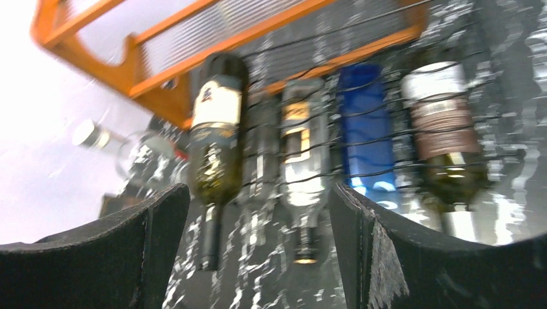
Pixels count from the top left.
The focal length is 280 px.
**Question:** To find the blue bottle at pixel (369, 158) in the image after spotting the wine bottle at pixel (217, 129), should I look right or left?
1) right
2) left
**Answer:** 1)

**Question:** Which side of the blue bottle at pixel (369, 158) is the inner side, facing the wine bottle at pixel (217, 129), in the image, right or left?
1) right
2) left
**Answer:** 2)

